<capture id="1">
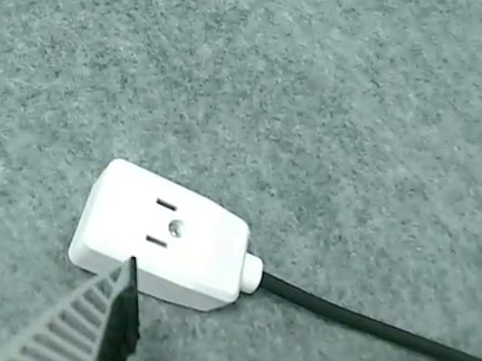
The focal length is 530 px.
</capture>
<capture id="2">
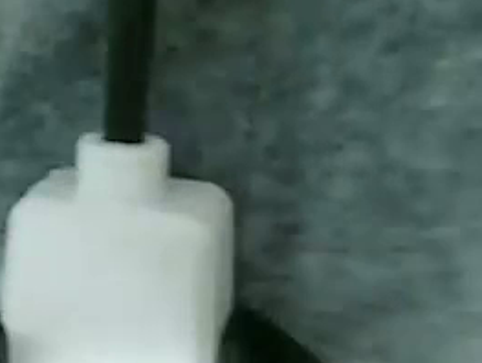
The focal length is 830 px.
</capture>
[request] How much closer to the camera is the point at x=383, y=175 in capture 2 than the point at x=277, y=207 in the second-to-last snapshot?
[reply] 6.2 centimeters
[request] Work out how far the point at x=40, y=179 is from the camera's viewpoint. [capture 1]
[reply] about 15.9 centimeters
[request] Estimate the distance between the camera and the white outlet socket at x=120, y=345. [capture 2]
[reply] about 11.4 centimeters
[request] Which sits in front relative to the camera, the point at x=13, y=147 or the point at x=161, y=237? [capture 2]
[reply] the point at x=161, y=237
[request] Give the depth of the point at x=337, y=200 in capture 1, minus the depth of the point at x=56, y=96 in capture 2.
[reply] 7.0 centimeters
